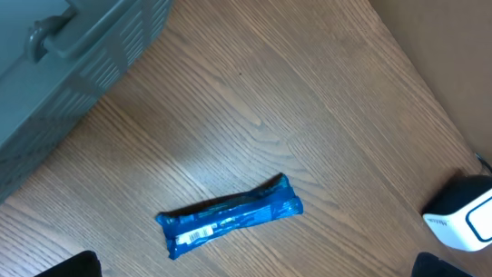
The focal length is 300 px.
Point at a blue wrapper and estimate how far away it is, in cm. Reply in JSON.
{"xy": [270, 203], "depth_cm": 40.1}
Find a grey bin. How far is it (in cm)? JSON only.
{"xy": [42, 67], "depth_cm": 16.2}
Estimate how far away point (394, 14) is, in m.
0.446
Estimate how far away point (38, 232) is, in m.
0.358
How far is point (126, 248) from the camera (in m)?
0.388
